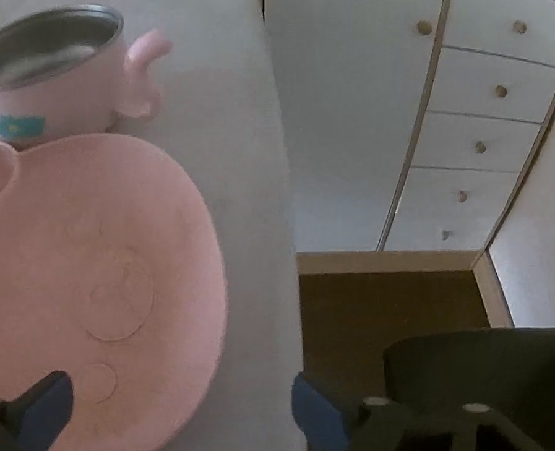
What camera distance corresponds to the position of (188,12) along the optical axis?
0.454m

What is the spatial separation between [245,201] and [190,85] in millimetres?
136

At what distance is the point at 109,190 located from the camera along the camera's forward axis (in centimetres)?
24.3

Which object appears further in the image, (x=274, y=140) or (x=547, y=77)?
(x=547, y=77)

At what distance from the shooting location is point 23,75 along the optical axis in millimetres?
298

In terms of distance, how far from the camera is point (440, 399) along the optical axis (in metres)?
0.505

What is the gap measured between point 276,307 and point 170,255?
0.057 meters

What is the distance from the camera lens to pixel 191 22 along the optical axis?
0.433 meters

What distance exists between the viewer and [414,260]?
114.7 centimetres

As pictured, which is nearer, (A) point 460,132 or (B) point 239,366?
(B) point 239,366

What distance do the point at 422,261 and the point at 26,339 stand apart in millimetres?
1080

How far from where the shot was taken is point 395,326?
1.077 metres

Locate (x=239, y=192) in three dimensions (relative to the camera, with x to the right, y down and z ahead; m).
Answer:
(-0.022, -0.019, 0.269)

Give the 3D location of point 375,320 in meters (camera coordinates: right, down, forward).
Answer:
(0.243, 0.222, 1.084)

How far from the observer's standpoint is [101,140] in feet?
0.824

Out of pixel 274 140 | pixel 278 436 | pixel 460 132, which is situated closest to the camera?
pixel 278 436

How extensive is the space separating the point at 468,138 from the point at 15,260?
848mm

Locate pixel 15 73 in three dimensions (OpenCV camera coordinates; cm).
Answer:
(-19.1, -12.1, 29.4)

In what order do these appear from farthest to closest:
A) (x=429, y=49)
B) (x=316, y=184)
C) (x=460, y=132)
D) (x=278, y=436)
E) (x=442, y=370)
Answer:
(x=316, y=184) → (x=460, y=132) → (x=429, y=49) → (x=442, y=370) → (x=278, y=436)

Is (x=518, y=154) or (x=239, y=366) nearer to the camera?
(x=239, y=366)

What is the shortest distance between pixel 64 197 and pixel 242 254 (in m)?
0.107

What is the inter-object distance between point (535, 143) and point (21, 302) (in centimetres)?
98.3

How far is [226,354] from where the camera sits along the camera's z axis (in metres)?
0.201
